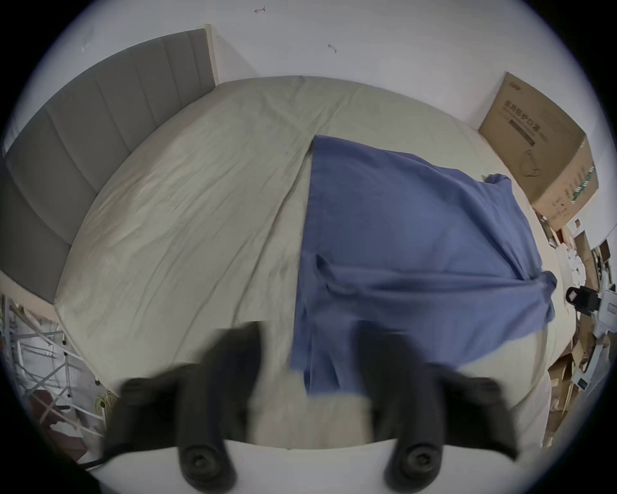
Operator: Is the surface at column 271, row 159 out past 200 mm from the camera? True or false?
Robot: true
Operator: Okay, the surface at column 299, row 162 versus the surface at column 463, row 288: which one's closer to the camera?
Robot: the surface at column 463, row 288
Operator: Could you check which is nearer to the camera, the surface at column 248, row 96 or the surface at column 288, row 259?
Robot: the surface at column 288, row 259
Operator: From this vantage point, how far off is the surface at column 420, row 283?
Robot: 183 mm
